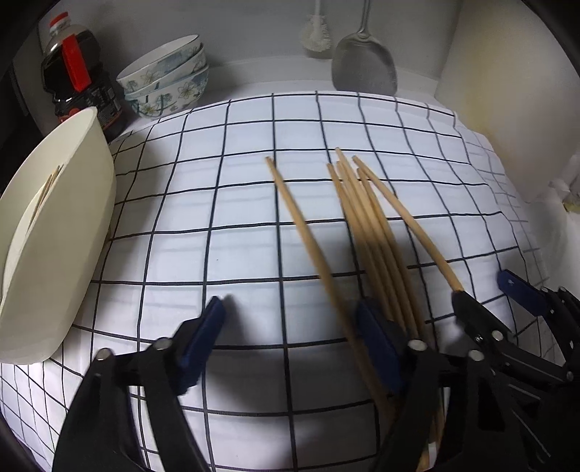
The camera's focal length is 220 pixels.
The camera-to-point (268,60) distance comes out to 25.3cm.
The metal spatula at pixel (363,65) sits 19.5cm from the camera.
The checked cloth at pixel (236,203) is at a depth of 15.8cm.
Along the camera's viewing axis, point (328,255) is 13.7cm out.
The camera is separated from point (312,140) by 19.1cm.
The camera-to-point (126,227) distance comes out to 14.8cm.
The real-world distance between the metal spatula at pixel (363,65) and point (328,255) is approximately 23.7cm.
